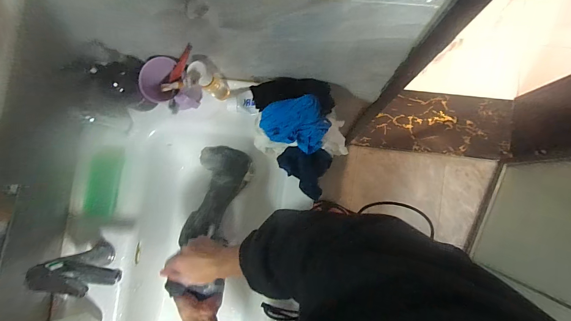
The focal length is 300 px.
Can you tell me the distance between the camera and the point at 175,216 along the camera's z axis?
75.6cm

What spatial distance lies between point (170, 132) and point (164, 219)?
21.2cm

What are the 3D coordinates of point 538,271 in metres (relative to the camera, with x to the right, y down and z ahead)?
(0.863, 0.377, 1.031)

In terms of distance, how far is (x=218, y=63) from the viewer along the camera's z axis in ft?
2.025

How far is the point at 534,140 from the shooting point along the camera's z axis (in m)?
1.158

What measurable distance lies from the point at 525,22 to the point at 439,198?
846 mm

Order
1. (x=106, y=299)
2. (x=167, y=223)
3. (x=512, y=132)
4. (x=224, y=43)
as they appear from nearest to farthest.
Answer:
(x=224, y=43)
(x=106, y=299)
(x=167, y=223)
(x=512, y=132)

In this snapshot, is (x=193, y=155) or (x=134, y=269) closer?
(x=134, y=269)

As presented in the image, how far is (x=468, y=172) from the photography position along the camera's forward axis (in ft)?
4.364

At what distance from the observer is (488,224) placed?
1.238 meters

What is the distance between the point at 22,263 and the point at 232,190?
0.419 m

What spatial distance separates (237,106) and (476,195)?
46.00 inches

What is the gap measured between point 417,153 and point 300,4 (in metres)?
1.146

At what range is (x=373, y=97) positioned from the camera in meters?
0.602

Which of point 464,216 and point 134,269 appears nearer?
point 134,269

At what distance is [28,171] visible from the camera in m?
0.482

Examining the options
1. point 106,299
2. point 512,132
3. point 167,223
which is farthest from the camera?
point 512,132

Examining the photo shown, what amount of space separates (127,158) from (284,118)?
0.367m

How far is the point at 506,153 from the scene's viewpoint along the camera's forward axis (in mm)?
1268

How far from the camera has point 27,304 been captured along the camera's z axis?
52.9 cm

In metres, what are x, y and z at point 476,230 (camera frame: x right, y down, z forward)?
(0.800, 0.295, 1.269)

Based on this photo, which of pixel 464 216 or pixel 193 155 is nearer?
pixel 193 155

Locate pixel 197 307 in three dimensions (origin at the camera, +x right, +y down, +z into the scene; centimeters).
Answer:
(-15.4, 25.8, 52.9)
